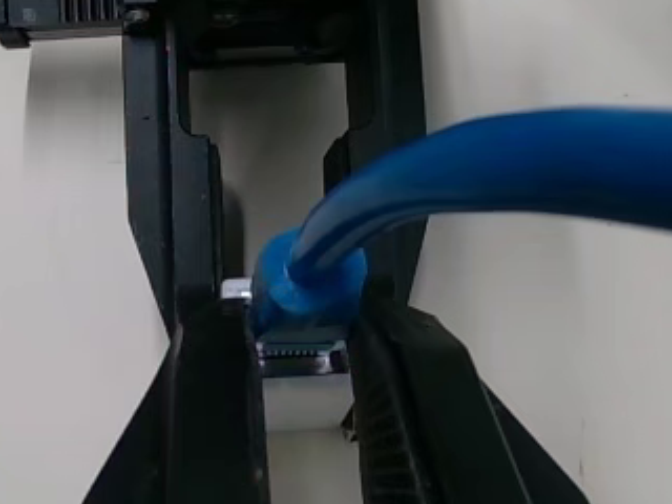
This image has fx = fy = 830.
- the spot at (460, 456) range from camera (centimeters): 6.9
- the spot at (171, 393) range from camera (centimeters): 7.3
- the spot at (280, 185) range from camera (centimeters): 16.7
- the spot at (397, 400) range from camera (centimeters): 7.5
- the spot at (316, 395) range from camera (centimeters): 11.4
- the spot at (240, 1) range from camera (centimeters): 13.2
